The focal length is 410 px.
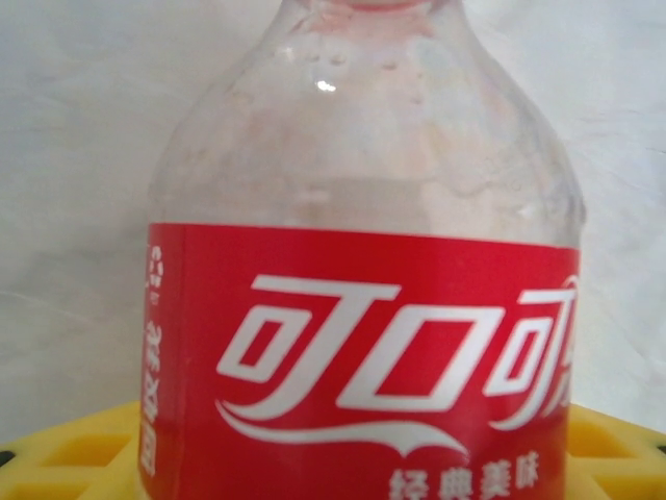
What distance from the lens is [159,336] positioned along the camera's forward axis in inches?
2.19

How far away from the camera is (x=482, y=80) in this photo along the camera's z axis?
0.135 m

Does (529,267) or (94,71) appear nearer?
(529,267)

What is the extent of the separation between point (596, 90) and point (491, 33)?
0.183ft

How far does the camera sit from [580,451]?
6.6cm

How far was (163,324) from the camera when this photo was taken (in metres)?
0.055

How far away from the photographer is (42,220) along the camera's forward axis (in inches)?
3.58

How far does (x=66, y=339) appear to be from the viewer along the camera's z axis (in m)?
0.093

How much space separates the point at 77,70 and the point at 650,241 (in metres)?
0.217

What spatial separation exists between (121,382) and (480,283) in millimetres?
88

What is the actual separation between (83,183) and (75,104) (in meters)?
0.018

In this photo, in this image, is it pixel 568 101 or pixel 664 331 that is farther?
pixel 664 331

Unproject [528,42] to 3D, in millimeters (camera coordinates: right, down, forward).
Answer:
(73, -76, 146)

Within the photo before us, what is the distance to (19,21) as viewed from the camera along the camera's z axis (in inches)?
3.50

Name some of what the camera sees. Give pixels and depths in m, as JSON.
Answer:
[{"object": "red-labelled bottle", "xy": [359, 345], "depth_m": 0.047}]

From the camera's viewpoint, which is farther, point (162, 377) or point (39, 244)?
point (39, 244)

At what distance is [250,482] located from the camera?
0.157 feet

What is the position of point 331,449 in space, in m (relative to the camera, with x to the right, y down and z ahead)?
(0.000, 0.023, 0.046)
